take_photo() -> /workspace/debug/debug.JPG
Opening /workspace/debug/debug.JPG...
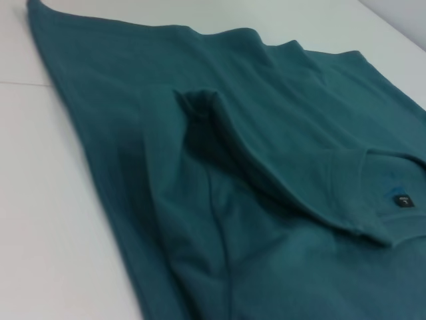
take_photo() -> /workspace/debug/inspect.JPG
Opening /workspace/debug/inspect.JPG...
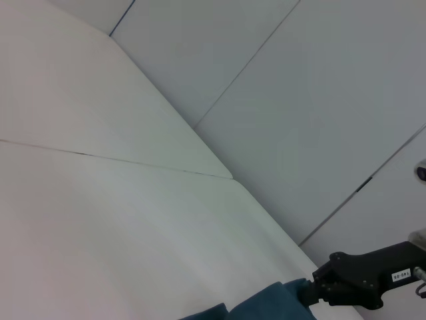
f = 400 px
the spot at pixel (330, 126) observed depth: 87.3 cm.
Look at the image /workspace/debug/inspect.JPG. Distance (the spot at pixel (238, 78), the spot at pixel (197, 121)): 15.1 cm.
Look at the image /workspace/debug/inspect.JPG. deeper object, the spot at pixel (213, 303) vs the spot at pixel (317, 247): The spot at pixel (317, 247).
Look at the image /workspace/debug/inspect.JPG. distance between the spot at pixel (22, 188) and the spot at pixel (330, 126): 65.8 cm.
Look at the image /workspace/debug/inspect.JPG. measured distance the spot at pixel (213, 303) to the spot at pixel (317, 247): 47.0 cm.
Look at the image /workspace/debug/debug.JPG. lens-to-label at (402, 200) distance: 37.0 cm.
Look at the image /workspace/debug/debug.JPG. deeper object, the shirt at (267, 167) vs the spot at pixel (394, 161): The spot at pixel (394, 161).
